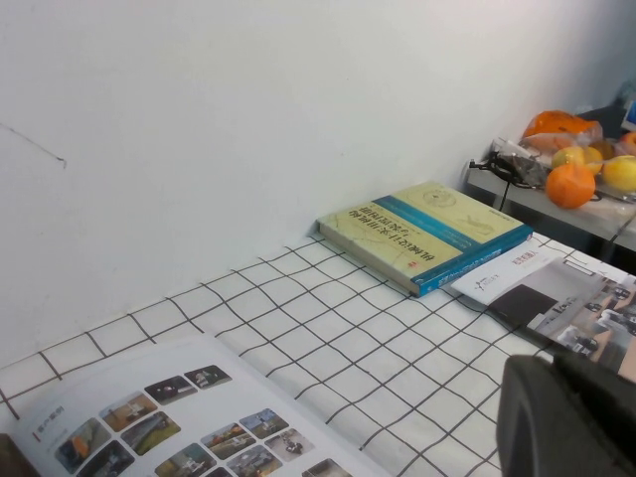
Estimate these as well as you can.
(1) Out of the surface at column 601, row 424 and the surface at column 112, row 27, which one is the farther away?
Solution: the surface at column 112, row 27
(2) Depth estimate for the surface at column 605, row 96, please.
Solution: 1529 mm
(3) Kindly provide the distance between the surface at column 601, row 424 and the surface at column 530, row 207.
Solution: 1065 mm
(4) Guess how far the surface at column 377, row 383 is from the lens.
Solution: 614 mm
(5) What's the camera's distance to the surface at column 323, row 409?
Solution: 572 mm
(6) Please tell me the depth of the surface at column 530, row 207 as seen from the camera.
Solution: 1088 mm
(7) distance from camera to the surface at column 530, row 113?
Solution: 1227 mm
